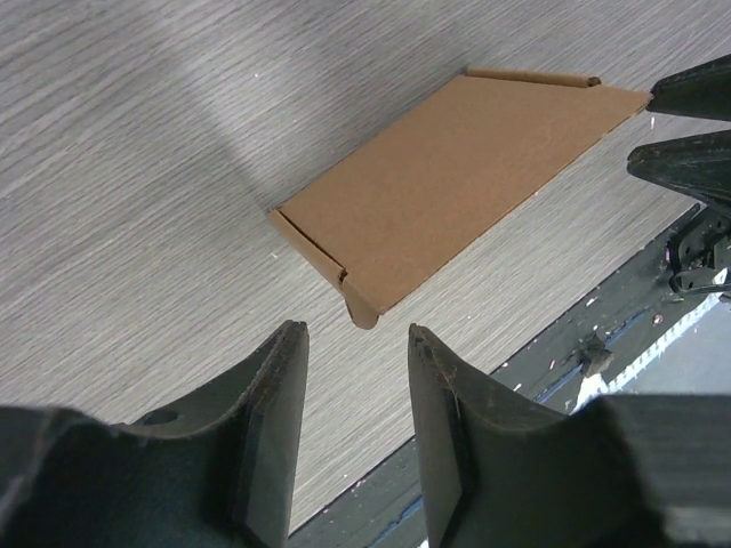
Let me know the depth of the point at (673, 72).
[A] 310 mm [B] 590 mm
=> [A] 310 mm
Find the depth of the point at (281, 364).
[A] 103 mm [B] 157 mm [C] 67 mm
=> [A] 103 mm
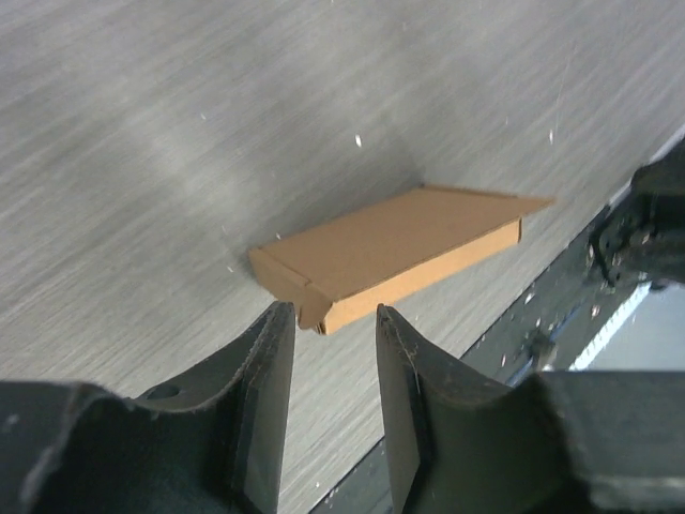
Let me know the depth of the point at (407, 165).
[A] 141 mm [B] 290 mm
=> [B] 290 mm
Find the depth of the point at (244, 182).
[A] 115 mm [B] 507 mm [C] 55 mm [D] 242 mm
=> [D] 242 mm
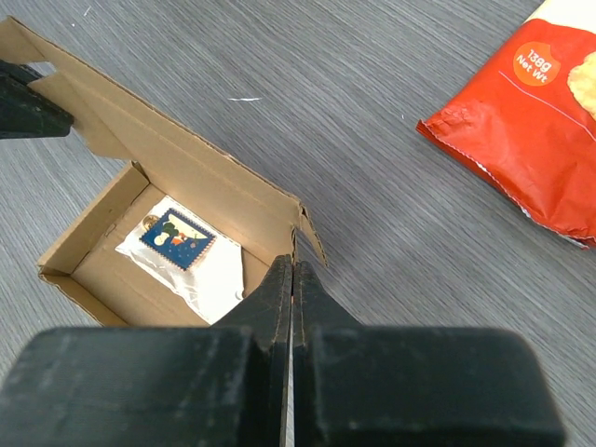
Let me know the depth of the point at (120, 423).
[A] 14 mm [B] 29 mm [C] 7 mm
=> [B] 29 mm
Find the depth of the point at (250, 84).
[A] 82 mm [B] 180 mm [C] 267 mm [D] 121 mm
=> [C] 267 mm
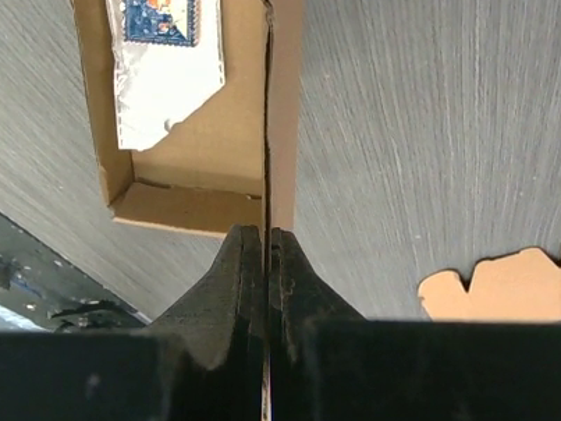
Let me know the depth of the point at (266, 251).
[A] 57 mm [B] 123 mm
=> [B] 123 mm
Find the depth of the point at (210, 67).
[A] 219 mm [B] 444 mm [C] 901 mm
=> [A] 219 mm
